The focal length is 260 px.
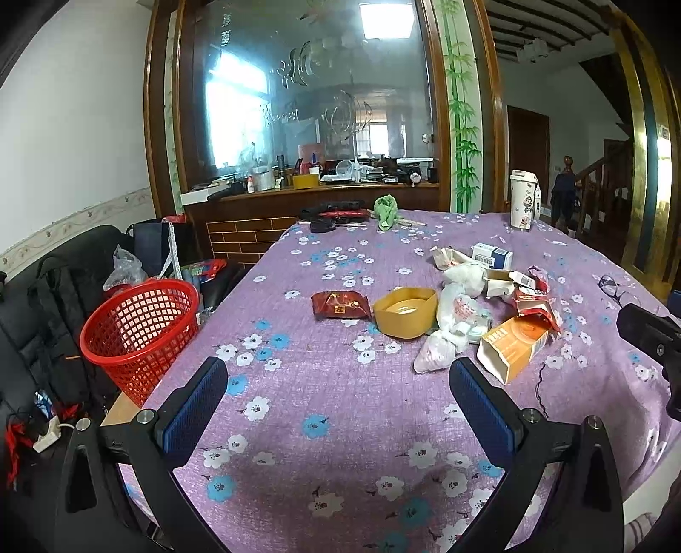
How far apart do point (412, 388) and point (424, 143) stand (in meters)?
1.106

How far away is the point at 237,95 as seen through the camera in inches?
40.23

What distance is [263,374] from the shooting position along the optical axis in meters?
0.246

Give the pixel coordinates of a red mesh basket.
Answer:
(138,328)

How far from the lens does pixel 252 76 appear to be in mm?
956

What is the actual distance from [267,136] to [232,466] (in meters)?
1.298

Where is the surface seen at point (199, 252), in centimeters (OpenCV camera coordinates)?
(-74.9, -16.7, 126.2)

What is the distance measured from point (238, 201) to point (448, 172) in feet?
2.969

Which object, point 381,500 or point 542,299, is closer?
point 381,500

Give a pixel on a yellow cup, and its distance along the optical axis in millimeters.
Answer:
[405, 312], 286 millimeters

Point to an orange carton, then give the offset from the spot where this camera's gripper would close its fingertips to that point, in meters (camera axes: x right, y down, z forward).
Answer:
(511, 347), offset (0.173, 0.030, 0.085)

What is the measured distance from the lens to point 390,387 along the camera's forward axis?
22.5 cm

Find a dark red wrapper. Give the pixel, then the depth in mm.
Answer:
[341,305], 315 mm

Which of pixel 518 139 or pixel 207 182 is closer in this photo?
pixel 207 182

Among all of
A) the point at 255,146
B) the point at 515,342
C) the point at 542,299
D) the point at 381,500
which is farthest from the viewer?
the point at 255,146

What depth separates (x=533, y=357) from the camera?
22.5 cm

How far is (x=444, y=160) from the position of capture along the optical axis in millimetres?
902

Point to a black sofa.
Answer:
[15,320]

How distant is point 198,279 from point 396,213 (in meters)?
0.827

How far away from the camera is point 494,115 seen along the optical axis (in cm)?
78.3

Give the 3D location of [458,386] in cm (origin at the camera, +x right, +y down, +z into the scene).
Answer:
(5.0, 4.4, 9.6)

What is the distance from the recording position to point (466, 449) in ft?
0.501

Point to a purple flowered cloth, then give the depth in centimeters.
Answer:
[341,426], 19.0 centimeters
